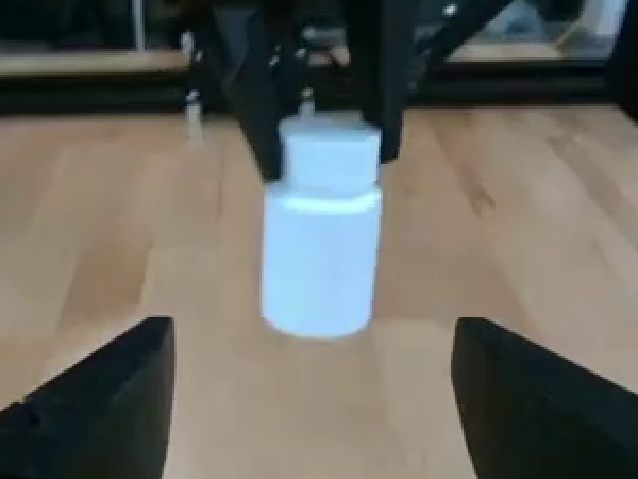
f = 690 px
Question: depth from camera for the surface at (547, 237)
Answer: 50.1 centimetres

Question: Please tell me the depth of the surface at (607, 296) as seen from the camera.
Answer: 44.6 centimetres

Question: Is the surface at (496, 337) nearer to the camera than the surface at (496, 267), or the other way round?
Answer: the surface at (496, 337)

